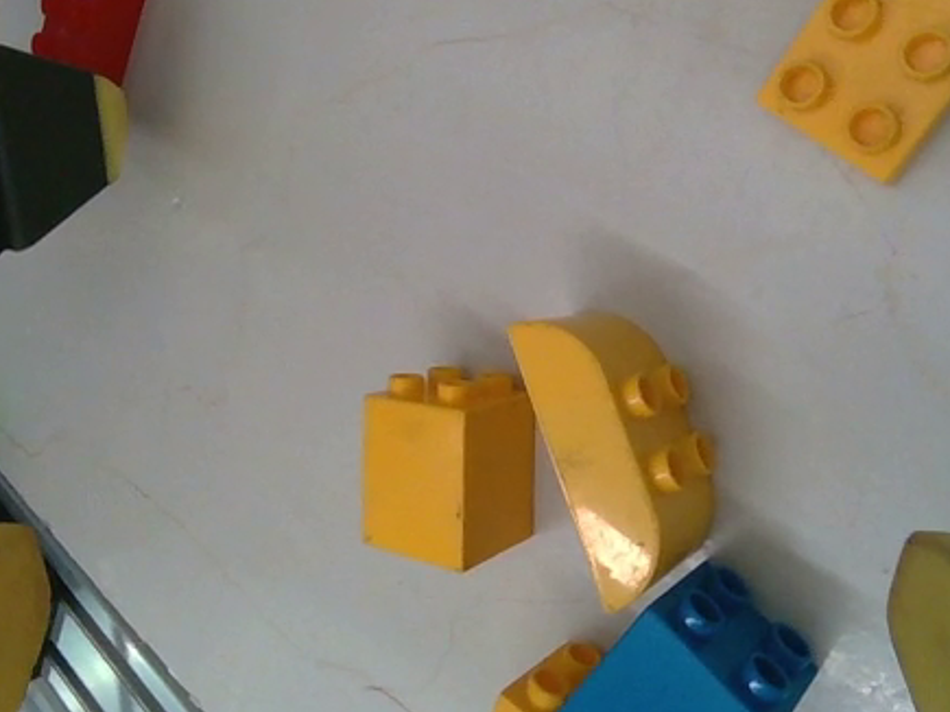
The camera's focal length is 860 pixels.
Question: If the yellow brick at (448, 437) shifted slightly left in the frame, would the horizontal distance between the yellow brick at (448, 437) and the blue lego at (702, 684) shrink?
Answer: no

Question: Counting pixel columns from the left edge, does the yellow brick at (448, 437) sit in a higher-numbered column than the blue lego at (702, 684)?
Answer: no

